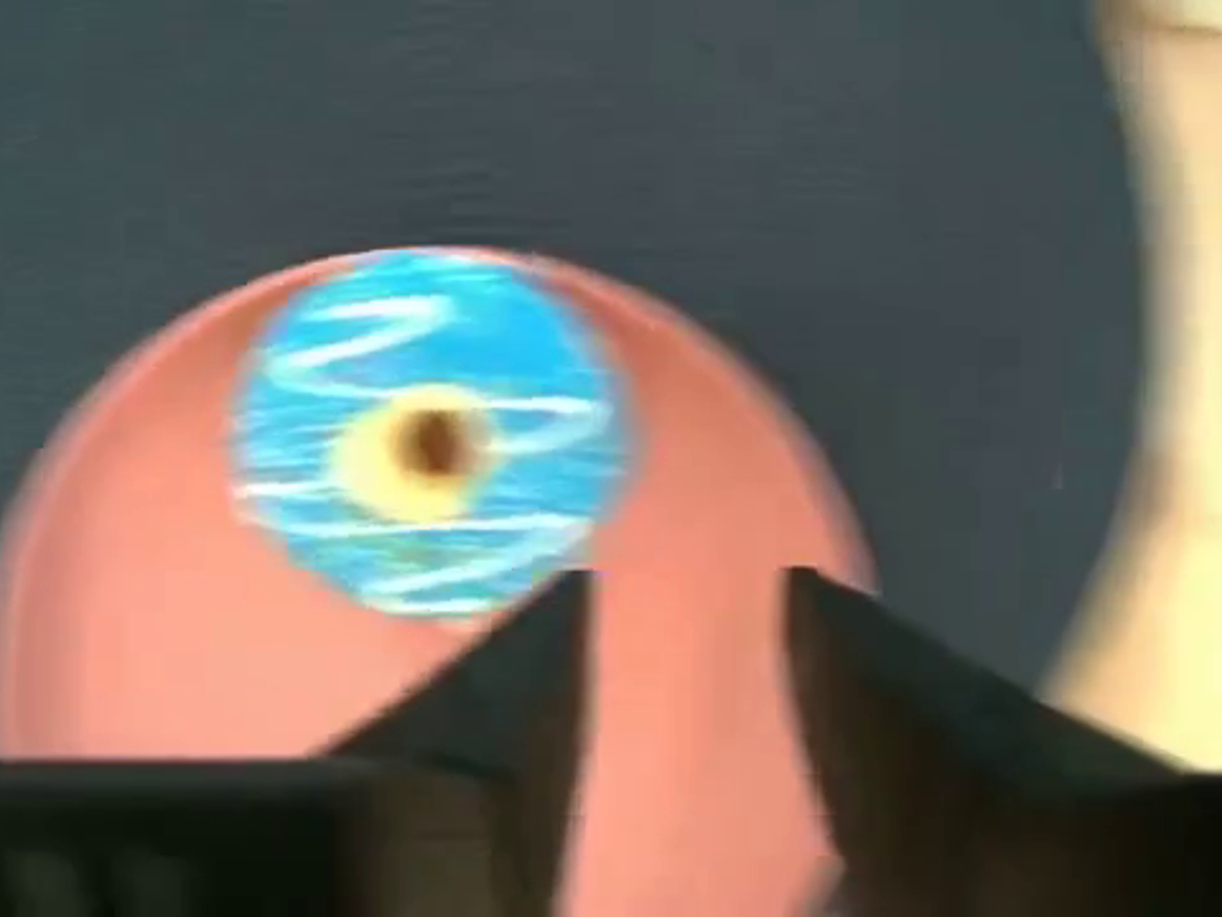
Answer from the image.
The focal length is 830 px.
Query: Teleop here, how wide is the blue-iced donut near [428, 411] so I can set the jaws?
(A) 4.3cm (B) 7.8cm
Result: B
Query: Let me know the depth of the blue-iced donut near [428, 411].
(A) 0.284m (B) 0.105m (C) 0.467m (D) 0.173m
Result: D
